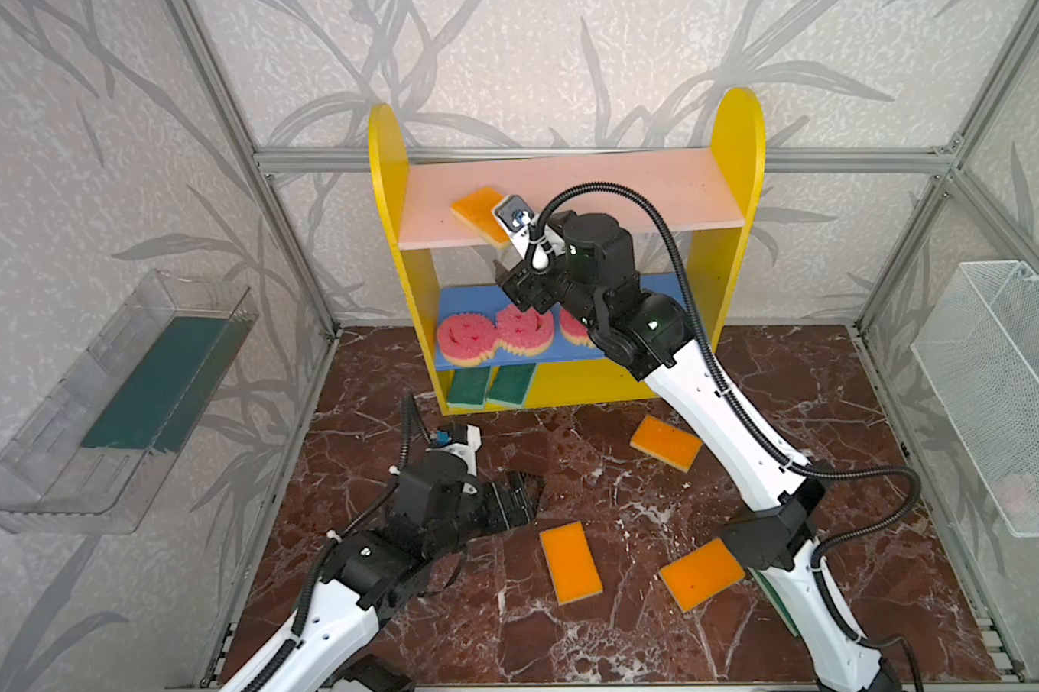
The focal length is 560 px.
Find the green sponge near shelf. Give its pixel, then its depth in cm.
(468, 385), 109.7 cm
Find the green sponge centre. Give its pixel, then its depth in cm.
(510, 389), 109.5 cm
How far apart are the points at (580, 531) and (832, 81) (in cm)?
82.6
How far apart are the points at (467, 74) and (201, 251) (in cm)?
49.4
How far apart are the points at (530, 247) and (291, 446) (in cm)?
74.2
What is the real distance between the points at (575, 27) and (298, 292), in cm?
74.1
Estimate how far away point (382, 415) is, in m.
1.093
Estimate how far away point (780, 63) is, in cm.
87.0
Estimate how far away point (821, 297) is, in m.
1.240
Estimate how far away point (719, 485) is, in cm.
98.8
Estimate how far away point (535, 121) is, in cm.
93.4
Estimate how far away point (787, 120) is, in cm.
94.2
